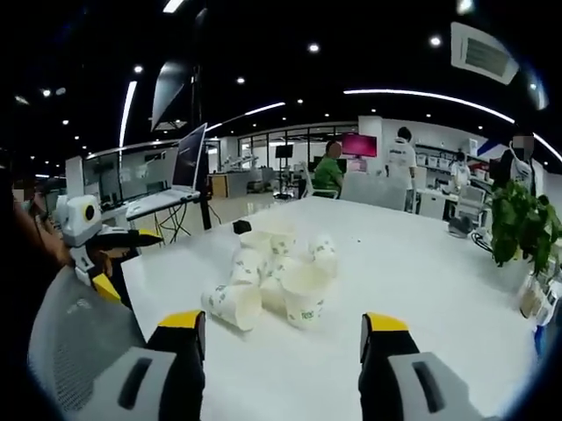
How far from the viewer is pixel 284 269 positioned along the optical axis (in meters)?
0.315

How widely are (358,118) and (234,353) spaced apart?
557.8cm

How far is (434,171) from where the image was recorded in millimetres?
3359

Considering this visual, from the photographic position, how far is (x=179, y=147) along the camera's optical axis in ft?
2.399

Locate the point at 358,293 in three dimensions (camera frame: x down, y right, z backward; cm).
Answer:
(13.7, 15.5, -33.2)

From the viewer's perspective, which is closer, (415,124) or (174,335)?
(174,335)

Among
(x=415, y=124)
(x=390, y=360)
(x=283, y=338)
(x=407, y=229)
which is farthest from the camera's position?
(x=415, y=124)

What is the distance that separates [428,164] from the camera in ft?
10.980

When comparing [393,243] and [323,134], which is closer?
[393,243]

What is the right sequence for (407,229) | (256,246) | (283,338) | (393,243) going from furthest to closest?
(407,229), (393,243), (256,246), (283,338)

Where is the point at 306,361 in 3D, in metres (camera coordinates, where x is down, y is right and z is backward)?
(0.185, 0.033, -0.200)

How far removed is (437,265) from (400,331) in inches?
19.72

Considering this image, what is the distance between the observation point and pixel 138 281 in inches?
13.57

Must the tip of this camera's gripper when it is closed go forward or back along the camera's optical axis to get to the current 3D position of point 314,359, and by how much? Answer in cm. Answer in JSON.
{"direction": "forward", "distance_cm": 7.6}

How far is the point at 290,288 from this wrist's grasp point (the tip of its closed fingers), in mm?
116

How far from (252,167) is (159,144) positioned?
318.3 cm

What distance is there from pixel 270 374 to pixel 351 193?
3.743 ft

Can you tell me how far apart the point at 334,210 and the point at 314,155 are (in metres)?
4.812

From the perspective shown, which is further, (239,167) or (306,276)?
(239,167)

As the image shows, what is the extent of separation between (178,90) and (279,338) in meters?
0.632

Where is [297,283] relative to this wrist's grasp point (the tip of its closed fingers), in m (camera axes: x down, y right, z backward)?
(0.026, 0.011, -0.121)

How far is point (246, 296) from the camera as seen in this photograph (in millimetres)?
257

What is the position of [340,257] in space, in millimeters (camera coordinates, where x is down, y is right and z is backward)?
(86, 157, -474)

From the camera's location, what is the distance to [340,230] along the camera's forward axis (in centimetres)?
66.2

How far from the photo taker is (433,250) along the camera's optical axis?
1.533 ft

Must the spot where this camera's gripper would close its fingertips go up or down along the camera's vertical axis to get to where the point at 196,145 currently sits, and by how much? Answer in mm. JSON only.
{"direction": "up", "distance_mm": 337}

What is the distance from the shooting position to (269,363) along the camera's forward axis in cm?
19.9
